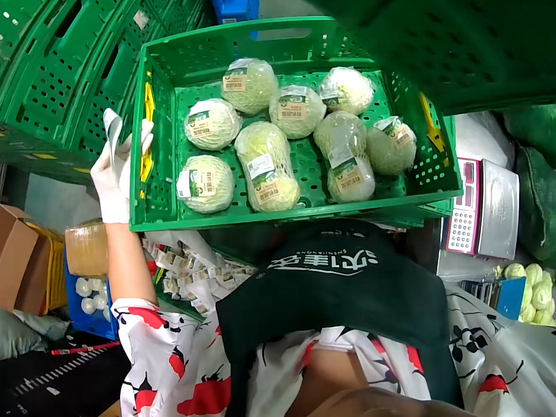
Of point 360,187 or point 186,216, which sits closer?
point 360,187

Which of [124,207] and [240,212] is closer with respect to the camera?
[124,207]

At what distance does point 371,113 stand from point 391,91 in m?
0.086

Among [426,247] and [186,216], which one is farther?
[426,247]

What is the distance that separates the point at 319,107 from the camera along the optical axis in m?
0.519

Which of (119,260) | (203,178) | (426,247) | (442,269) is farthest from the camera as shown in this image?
(426,247)

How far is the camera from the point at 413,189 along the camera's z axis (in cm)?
56.5

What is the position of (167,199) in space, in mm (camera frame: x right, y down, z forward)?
(-252, -20, 543)

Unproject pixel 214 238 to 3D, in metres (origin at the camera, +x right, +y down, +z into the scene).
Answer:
(-0.358, 0.170, 1.415)

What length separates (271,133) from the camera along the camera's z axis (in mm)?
499

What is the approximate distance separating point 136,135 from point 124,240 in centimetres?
18.7

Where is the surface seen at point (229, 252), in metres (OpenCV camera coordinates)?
(-0.269, 0.247, 1.409)

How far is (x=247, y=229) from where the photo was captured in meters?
1.345

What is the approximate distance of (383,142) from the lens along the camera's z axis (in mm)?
500

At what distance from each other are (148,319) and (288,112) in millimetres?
452

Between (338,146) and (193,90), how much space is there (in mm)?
415

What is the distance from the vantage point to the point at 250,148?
50.3cm

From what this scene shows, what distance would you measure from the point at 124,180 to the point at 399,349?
18.11 inches

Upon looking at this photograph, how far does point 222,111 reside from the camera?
1.614 feet

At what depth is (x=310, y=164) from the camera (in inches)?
23.65

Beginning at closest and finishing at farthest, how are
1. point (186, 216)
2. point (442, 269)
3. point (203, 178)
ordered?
1. point (203, 178)
2. point (186, 216)
3. point (442, 269)

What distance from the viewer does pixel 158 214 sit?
0.491 m

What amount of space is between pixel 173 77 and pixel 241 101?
212 mm
